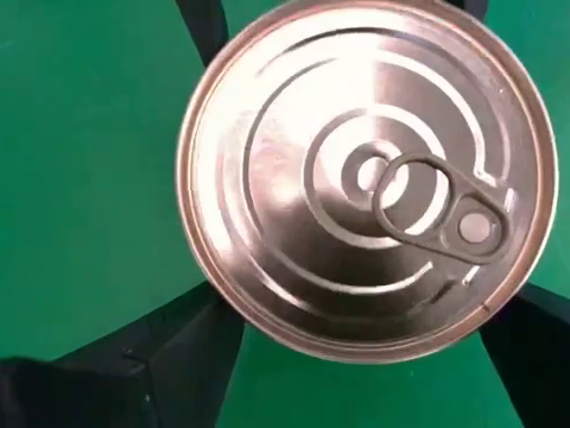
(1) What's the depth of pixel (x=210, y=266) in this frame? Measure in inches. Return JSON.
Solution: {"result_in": 3.3}
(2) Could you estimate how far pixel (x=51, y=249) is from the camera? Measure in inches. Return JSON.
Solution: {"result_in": 6.0}
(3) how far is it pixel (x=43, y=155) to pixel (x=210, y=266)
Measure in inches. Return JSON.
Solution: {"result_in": 4.9}
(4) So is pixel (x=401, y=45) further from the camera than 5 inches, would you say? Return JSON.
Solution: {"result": false}
